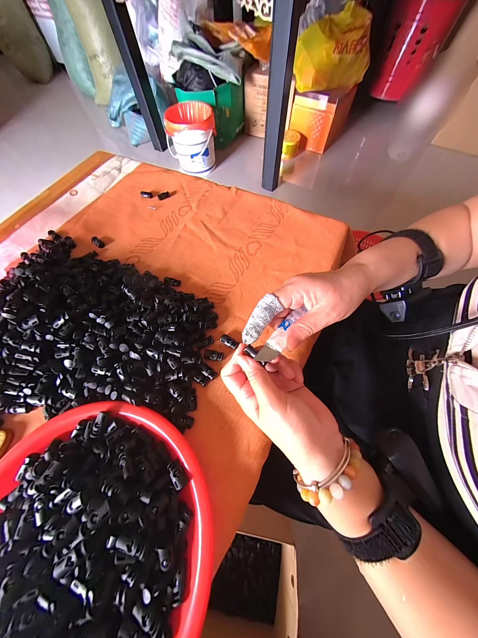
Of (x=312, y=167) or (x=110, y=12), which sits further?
(x=312, y=167)

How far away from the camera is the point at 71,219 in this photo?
0.433 m

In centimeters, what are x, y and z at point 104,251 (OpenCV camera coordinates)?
(-25.9, -13.0, 38.9)

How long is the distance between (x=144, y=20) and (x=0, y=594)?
2269 mm

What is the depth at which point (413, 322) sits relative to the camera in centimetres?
28.3

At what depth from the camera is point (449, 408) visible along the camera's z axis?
0.556 feet

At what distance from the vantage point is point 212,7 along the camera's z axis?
3.895 feet

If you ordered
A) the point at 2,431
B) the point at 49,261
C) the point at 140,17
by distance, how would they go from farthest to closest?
the point at 140,17 → the point at 49,261 → the point at 2,431

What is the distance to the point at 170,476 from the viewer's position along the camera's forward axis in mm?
213

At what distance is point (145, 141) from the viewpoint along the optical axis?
1.401 m

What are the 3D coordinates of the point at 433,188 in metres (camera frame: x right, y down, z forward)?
(1.354, -0.908, 1.407)

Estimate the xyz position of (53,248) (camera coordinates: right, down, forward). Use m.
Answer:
(-0.337, -0.128, 0.366)

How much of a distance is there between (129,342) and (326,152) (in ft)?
6.011

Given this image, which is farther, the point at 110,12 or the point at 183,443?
the point at 110,12

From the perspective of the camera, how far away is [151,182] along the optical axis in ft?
1.525

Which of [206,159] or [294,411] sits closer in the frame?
[294,411]

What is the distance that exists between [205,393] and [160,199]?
42.2cm

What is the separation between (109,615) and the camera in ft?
0.570

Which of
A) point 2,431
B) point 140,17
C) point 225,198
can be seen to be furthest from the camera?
point 140,17

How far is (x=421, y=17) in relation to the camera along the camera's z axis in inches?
45.48

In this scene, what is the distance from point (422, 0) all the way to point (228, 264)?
6.948ft

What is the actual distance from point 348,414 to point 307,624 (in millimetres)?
1058

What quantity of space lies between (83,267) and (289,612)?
80.9 centimetres
